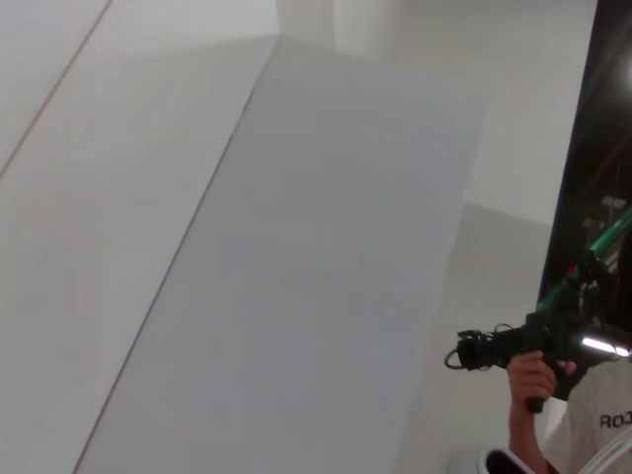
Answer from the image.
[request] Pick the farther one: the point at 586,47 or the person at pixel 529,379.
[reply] The point at 586,47 is further away.
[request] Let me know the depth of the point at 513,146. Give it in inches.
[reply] 84.5 inches, roughly.
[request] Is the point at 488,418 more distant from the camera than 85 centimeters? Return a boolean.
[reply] true
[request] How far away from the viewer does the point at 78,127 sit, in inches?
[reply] Somewhere near 23.1 inches.
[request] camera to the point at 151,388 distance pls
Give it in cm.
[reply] 81.7 centimeters or so.
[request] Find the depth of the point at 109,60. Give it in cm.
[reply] Roughly 60.5 centimeters.
